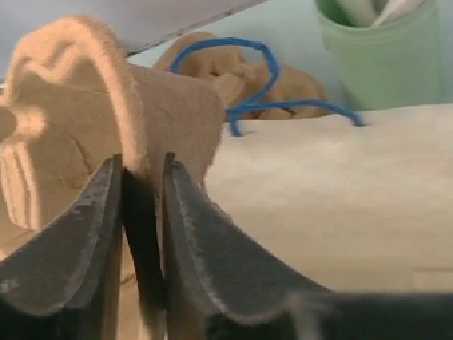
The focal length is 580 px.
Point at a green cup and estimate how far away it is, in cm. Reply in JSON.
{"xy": [386, 55], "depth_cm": 51.2}
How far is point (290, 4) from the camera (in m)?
0.752
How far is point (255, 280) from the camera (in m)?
0.075
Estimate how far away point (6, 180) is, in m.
0.221
